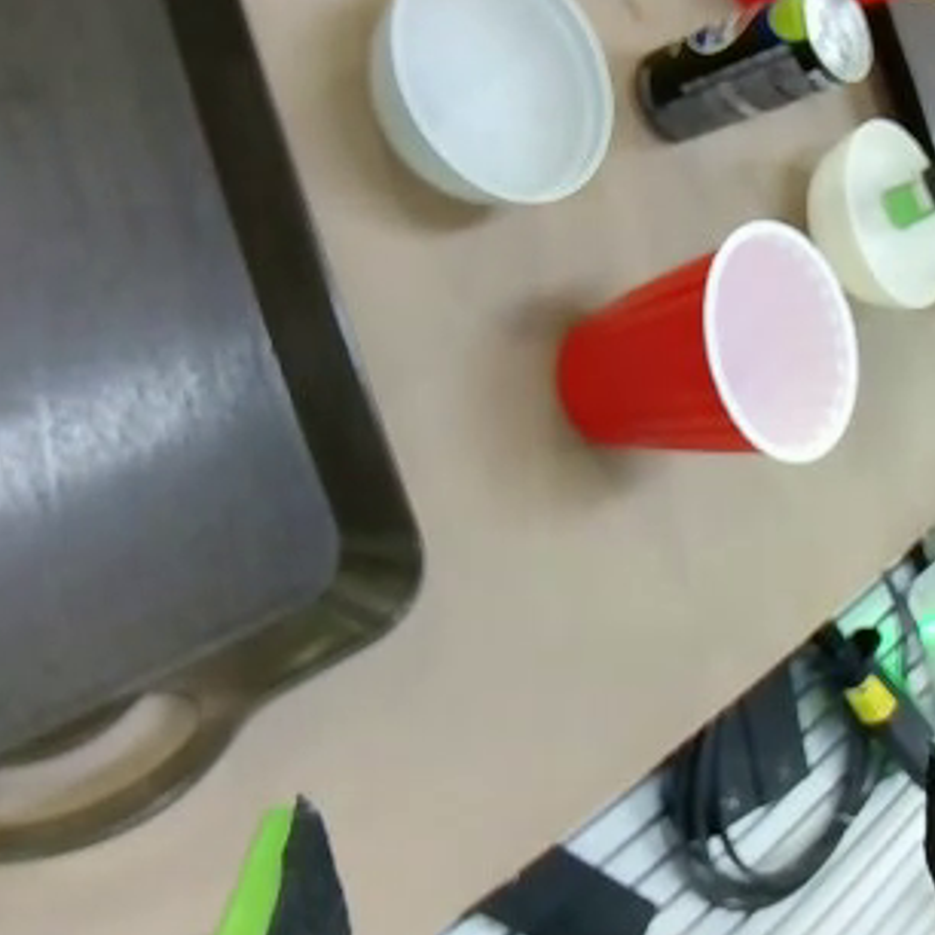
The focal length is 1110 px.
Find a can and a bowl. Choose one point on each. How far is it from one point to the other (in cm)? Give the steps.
Can: pixel (795, 47), depth: about 48.1 cm
Bowl: pixel (490, 68), depth: about 47.9 cm
Gap in the image plane: about 13.8 cm
Depth gap = 48.1 - 47.9 = 0.2 cm
Total distance = sqrt(gap in the image plane^2 + depth gap^2) = sqrt(13.8^2 + 0.2^2) = 13.8 cm
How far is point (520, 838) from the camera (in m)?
0.442
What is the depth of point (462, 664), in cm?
43.8
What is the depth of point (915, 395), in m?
0.706
